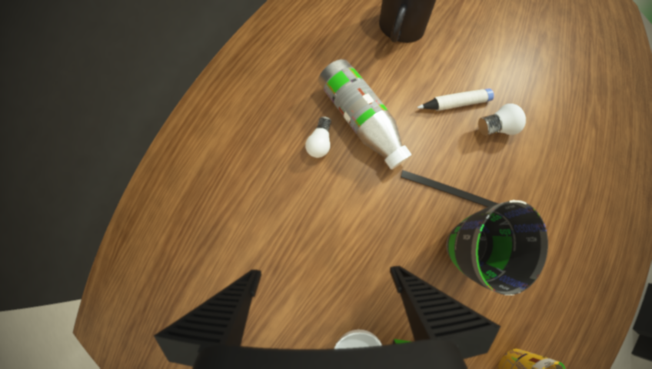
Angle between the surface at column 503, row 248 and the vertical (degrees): 11
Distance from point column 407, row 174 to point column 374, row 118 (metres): 0.08
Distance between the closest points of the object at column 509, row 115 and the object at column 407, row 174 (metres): 0.08
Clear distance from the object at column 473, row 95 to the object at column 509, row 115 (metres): 0.02
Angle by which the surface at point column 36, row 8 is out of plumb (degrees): 0
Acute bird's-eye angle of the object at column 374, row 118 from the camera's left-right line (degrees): 57
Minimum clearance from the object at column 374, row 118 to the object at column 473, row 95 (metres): 0.05
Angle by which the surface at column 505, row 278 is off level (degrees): 84
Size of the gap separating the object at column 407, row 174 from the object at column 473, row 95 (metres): 0.09
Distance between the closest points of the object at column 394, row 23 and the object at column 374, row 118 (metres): 0.07
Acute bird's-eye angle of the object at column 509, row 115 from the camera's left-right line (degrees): 16
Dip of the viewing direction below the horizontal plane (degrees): 80
